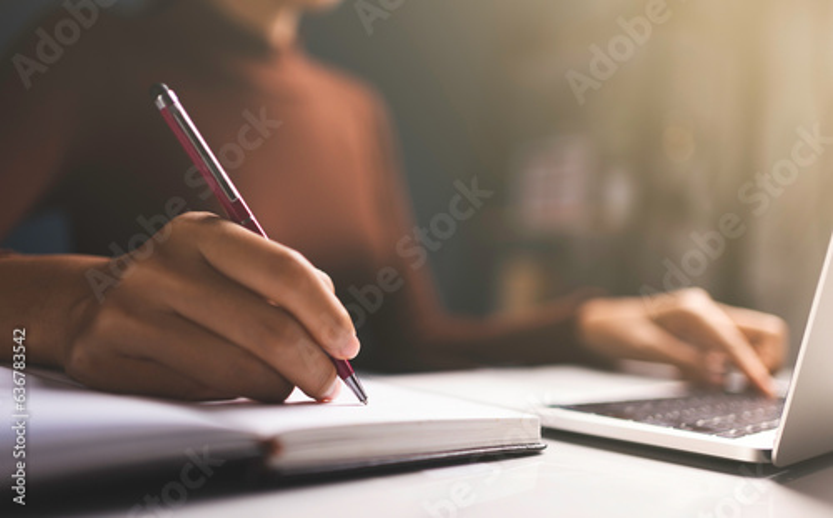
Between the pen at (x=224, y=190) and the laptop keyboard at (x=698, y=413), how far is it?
25.1 cm
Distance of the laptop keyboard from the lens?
44.9 cm
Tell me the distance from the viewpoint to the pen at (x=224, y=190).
37.1 cm
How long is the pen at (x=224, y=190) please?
15.2 cm
